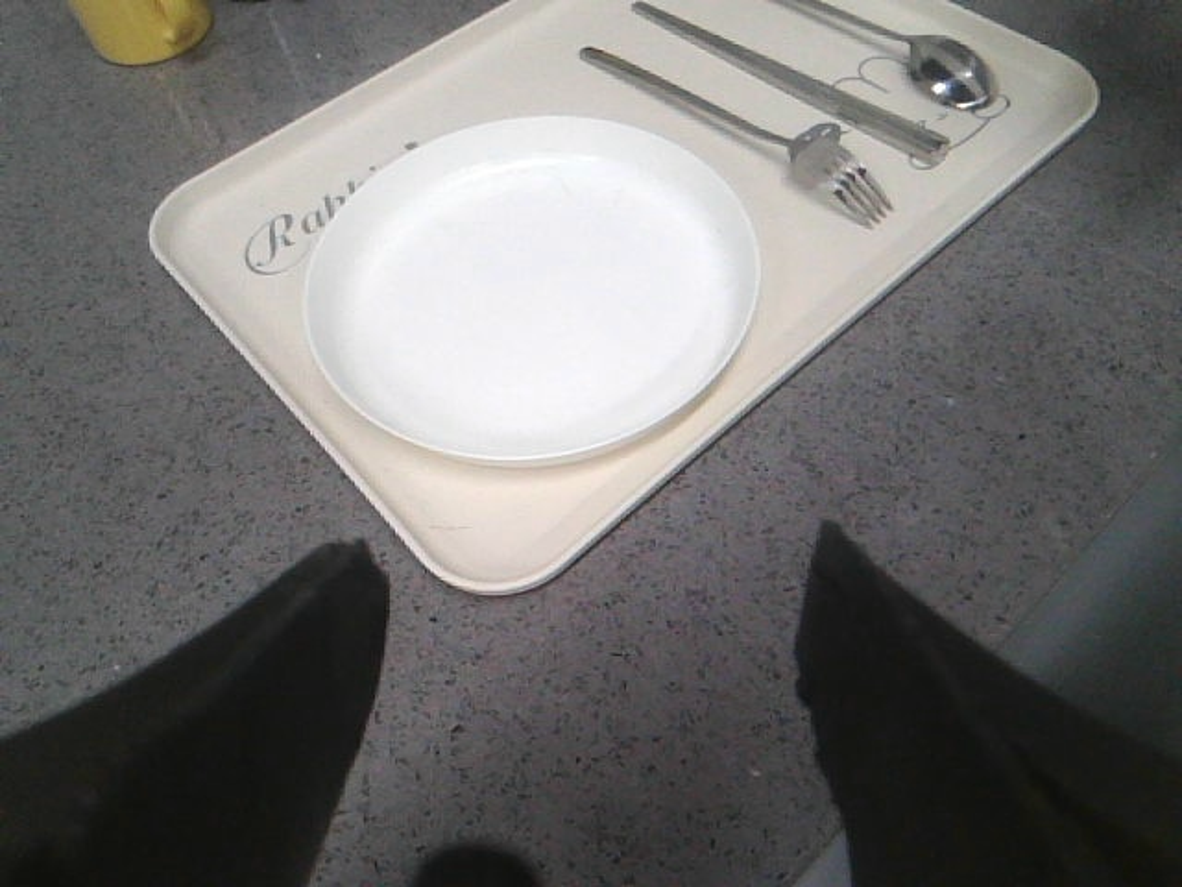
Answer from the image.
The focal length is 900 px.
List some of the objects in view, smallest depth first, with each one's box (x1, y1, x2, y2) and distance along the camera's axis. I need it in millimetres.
white plate: [305, 116, 759, 464], 380 mm
silver fork: [580, 46, 894, 227], 402 mm
cream tray: [150, 0, 1099, 595], 415 mm
silver knife: [632, 0, 949, 166], 416 mm
silver spoon: [781, 0, 997, 111], 433 mm

